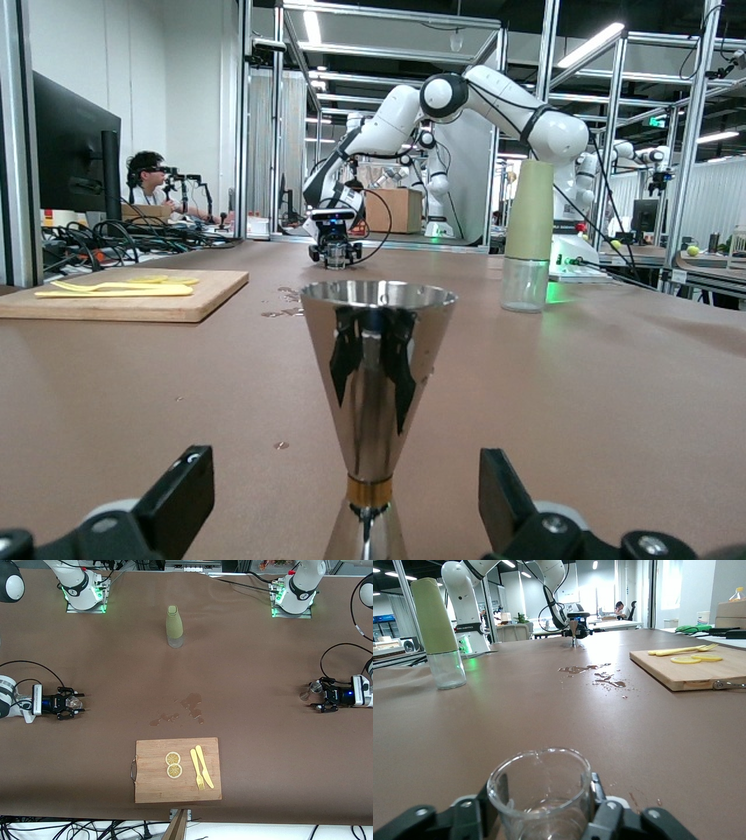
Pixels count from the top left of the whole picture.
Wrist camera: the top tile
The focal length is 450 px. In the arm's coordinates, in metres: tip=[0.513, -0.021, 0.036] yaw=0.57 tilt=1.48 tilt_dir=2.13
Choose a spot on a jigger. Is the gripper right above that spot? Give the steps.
Jigger: at (375, 398)
Spot straight below the gripper: (348, 455)
Offset right in the image ~ 0.009 m
Offset up in the image ~ -0.029 m (measured in the arm's xy plane; from this camera angle, the point appears above the landing spot)
Image right, in the arm's axes = (cos(yaw), sin(yaw)) = (cos(0.57), sin(0.57)) = (0.842, 0.540)
Image up, in the arm's axes = (-sin(yaw), cos(yaw)) = (-0.540, 0.842)
Move = offset right * image right + offset up * image up = 0.009 * (0.842, 0.540) + (-0.029) * (-0.540, 0.842) = (0.023, -0.020) m
Target = tip + move = (0.513, -0.021) + (0.023, -0.020) = (0.536, -0.041) m
Distance to move = sqrt(0.023**2 + (-0.020)**2) = 0.030 m
Lined up (within 0.02 m)? 0.030 >= 0.02, so no
